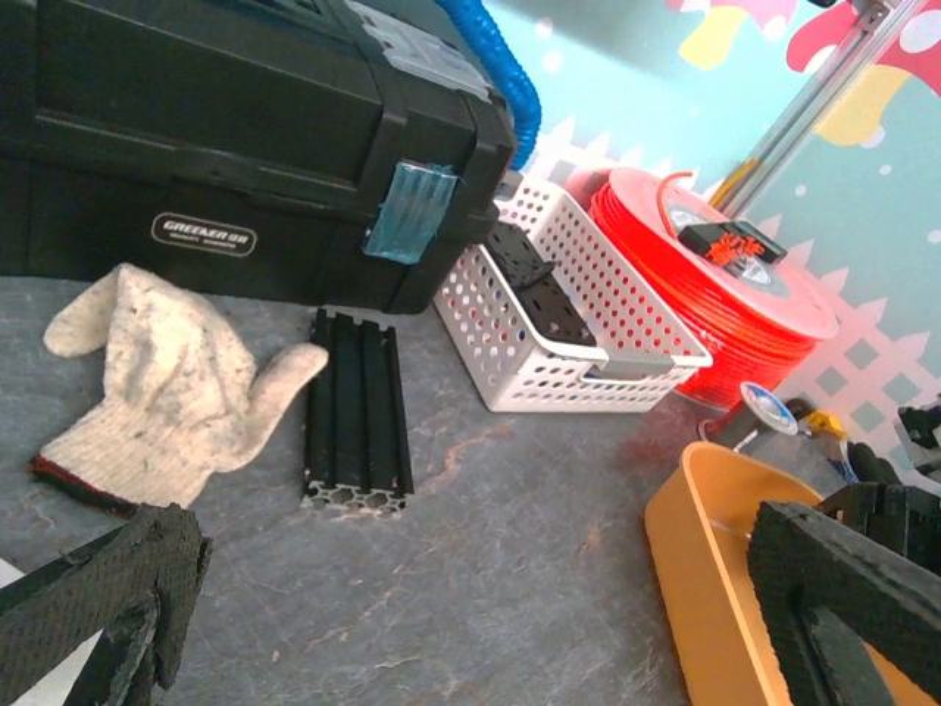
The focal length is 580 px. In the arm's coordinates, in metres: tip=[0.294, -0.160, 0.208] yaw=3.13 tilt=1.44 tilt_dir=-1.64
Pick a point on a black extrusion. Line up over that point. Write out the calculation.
Black extrusion: pixel (355, 405)
Where the gripper would land: below the picture
Gap right in the picture: about -0.015 m
Gap up in the picture: about 0.224 m
Picture right, in the arm's axes = (cos(yaw), sin(yaw)) = (cos(3.13), sin(3.13)) = (-1.000, 0.012)
Picture up, in the arm's axes = (-sin(yaw), cos(yaw)) = (-0.012, -1.000)
Move = gap right * picture right + gap up * picture up = -0.015 * (-1.000, 0.012) + 0.224 * (-0.012, -1.000) = (0.012, -0.224) m
Goal = tip + move = (0.294, -0.160) + (0.012, -0.224) = (0.306, -0.384) m
Length of the move = sqrt(0.012^2 + (-0.224)^2) = 0.224 m
Lined up before moving (within 0.02 m)? 0.224 >= 0.02, so no
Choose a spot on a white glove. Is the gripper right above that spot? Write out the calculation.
White glove: pixel (149, 375)
Where the gripper would land: below the picture
Gap right in the picture: about -0.121 m
Gap up in the picture: about 0.180 m
Picture right, in the arm's axes = (cos(yaw), sin(yaw)) = (cos(3.13), sin(3.13)) = (-1.000, 0.012)
Picture up, in the arm's axes = (-sin(yaw), cos(yaw)) = (-0.012, -1.000)
Move = gap right * picture right + gap up * picture up = -0.121 * (-1.000, 0.012) + 0.180 * (-0.012, -1.000) = (0.119, -0.181) m
Goal = tip + move = (0.294, -0.160) + (0.119, -0.181) = (0.413, -0.341) m
Length of the move = sqrt(0.119^2 + (-0.181)^2) = 0.217 m
Lined up (within 0.02 m)? 0.217 >= 0.02, so no
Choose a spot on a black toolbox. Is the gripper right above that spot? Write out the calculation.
Black toolbox: pixel (222, 133)
Where the gripper would land: below the picture
Gap right in the picture: about -0.139 m
Gap up in the picture: about 0.279 m
Picture right, in the arm's axes = (cos(yaw), sin(yaw)) = (cos(3.13), sin(3.13)) = (-1.000, 0.012)
Picture up, in the arm's axes = (-sin(yaw), cos(yaw)) = (-0.012, -1.000)
Move = gap right * picture right + gap up * picture up = -0.139 * (-1.000, 0.012) + 0.279 * (-0.012, -1.000) = (0.136, -0.281) m
Goal = tip + move = (0.294, -0.160) + (0.136, -0.281) = (0.430, -0.441) m
Length of the move = sqrt(0.136^2 + (-0.281)^2) = 0.312 m
Lined up (within 0.02 m)? 0.312 >= 0.02, so no
